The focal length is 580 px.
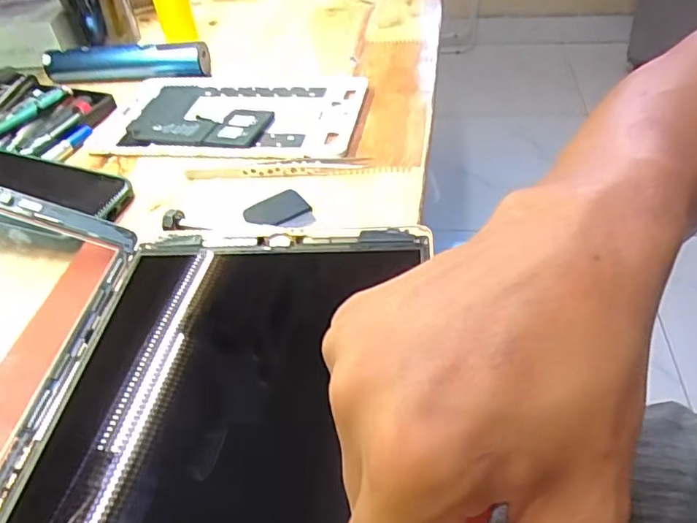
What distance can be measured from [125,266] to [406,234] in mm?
156

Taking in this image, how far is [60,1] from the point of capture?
1.743ft

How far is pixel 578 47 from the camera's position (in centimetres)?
184.6

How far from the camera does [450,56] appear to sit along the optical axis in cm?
183.9

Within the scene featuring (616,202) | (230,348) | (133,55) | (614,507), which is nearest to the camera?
(614,507)

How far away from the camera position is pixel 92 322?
0.29 meters

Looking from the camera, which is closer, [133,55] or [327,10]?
[133,55]

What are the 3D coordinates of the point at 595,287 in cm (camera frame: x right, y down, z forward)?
(6.6, 0.7, 15.4)

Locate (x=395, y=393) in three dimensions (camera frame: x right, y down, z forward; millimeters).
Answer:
(11, 31, 137)

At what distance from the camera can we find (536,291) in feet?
0.50

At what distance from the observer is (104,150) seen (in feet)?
1.41

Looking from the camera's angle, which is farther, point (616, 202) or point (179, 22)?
point (179, 22)

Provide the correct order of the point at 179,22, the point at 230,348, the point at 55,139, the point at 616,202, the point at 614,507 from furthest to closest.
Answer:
1. the point at 230,348
2. the point at 179,22
3. the point at 55,139
4. the point at 616,202
5. the point at 614,507

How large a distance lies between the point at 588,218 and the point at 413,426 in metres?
0.09

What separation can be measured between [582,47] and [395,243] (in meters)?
1.82

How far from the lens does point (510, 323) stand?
0.15 m

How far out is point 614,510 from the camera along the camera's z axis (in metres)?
0.14

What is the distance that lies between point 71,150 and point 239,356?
38.0 cm

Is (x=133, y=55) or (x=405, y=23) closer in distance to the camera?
(x=133, y=55)

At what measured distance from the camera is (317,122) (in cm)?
44.6

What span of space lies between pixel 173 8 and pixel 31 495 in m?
0.45

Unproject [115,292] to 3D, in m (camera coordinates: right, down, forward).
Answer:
(-0.123, 0.016, 0.304)

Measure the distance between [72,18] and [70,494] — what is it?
0.43 metres
